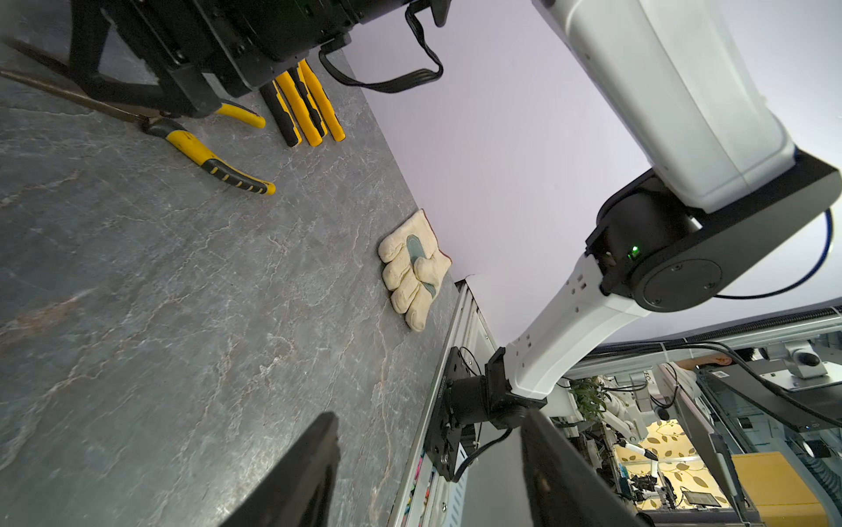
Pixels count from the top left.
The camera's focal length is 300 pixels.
(1) If a reach ended at the pliers at column 156, row 125 instead of the cream glove at column 413, row 258, which way must the arm go to fix it, left or right?
Solution: right
(2) Someone says the cream glove at column 413, row 258 is nearer to the camera than the pliers at column 156, row 125. Are they right?
Solution: no
(3) Moving leftward in the image from the cream glove at column 413, row 258, is the gripper heading away from or toward the pliers at column 156, row 125?
Solution: toward
